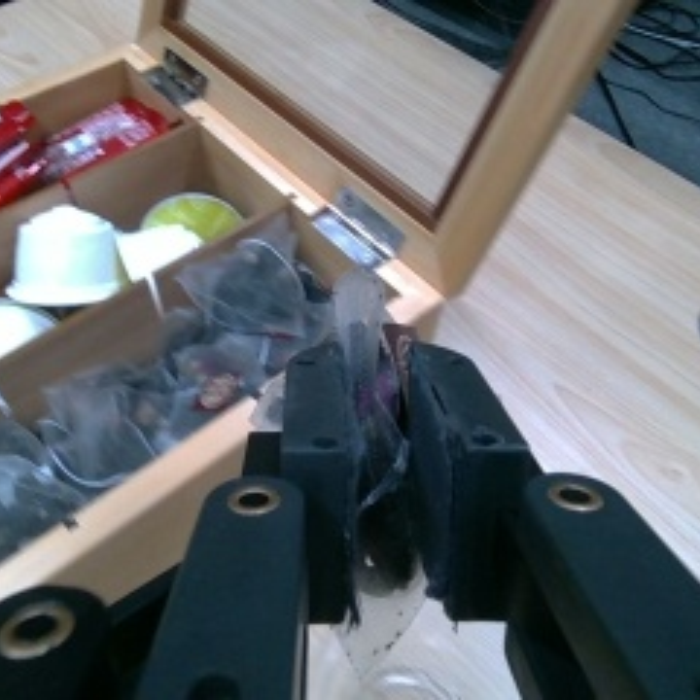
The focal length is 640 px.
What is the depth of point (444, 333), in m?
0.321
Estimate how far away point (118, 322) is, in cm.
24.3
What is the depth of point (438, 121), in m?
0.240
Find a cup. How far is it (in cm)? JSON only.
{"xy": [65, 272], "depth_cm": 25.2}
